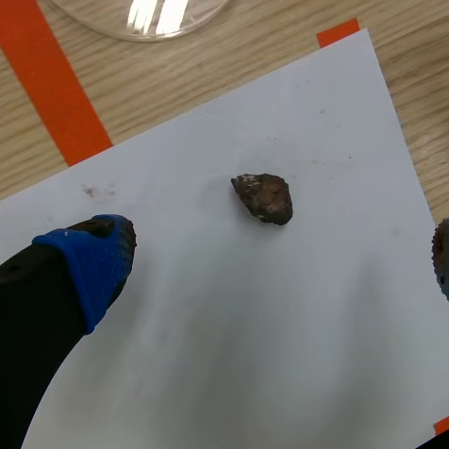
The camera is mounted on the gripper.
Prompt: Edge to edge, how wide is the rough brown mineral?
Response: 1.9cm

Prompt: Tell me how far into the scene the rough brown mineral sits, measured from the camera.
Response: 14.5cm

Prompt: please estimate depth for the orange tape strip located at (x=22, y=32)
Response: 13.9cm

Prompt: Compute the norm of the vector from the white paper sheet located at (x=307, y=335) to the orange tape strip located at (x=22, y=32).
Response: 17.5cm

